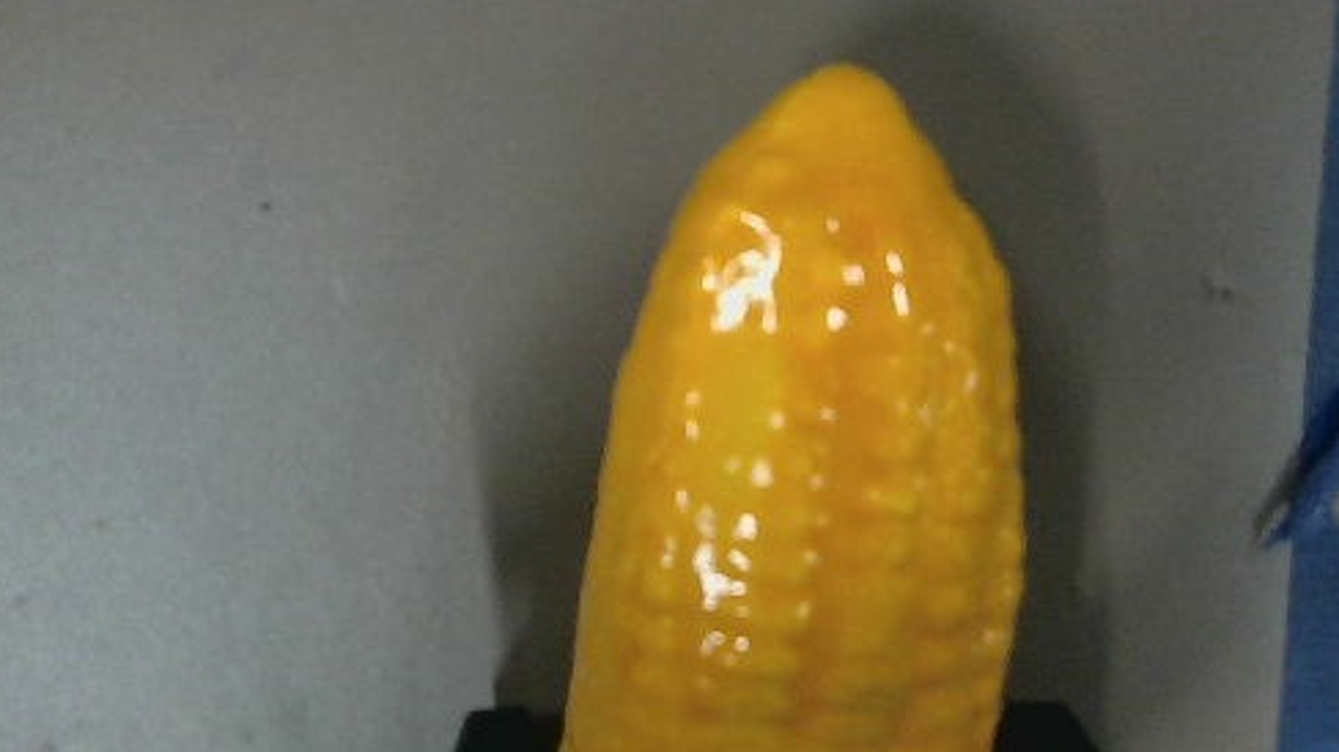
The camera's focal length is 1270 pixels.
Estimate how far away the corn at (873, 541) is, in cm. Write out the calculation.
Physical span ≈ 3.9 cm
Opposite edges: (595, 503), (1025, 563)
Apparent span = √((1025 - 595)² + (563 - 503)²) = 434 px
Distance = focal length × physical span / apparent span = 1270 × 3.9 / 434 = 11.4 cm
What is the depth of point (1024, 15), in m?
0.13
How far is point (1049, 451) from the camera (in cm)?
14.3
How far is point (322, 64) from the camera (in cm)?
13.1
